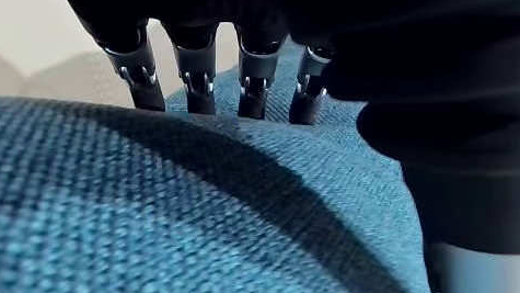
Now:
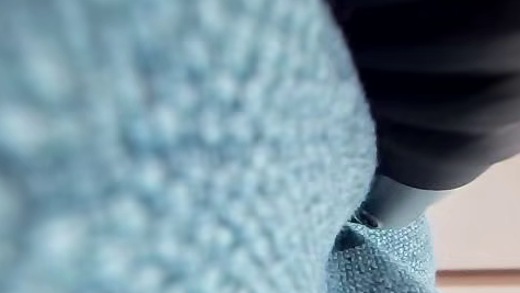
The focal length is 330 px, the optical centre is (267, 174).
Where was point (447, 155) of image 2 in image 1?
on the gripper
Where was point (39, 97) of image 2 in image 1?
out of view
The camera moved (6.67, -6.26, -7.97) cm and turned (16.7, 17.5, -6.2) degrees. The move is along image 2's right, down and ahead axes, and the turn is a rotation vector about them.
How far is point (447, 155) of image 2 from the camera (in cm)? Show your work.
Match in image 1: it moves with the camera, so can't triangulate
Estimated depth ≈ 8.3 cm
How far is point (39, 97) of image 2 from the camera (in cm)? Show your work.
Match in image 1: out of view, so can't triangulate
Estimated depth ≈ 4.2 cm
